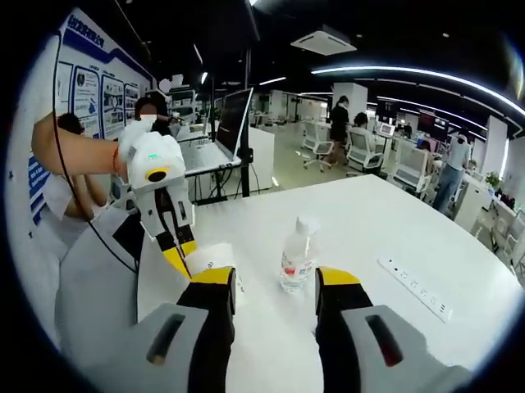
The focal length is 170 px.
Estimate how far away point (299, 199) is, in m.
0.656
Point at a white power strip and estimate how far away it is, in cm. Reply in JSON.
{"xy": [407, 278], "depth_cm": 29.8}
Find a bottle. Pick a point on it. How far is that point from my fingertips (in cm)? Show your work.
Where the fingertips would meet: at (286, 260), depth: about 12.8 cm
Bottle: at (299, 254), depth: about 25.0 cm
Forward = object depth - fingertip depth = 25.0 - 12.8 = 12.2 cm
Right of the fingertips: about 3.1 cm
Down from the fingertips: about 4.2 cm
Straight-line distance = sqrt(forward^2 + right^2 + down^2) = sqrt(12.2^2 + 3.1^2 + 4.2^2) = 13.3 cm
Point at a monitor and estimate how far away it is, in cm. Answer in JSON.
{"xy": [235, 104], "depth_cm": 58.4}
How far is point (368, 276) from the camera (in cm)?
33.1
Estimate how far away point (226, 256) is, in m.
0.191
